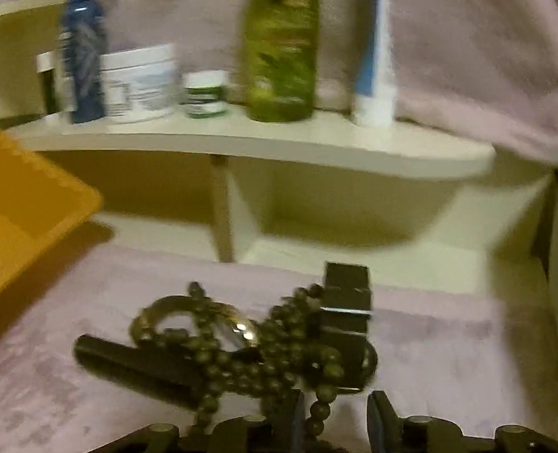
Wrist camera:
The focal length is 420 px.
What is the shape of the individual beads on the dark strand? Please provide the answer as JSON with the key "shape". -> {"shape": "round"}
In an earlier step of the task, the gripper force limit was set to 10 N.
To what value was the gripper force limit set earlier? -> 10 N
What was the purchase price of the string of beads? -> The price of the string of beads cannot be determined from the photo.
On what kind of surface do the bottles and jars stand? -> They stand on a pale, cream-coloured shelf.
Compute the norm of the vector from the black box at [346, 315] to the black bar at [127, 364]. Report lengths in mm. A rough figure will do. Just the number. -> 113
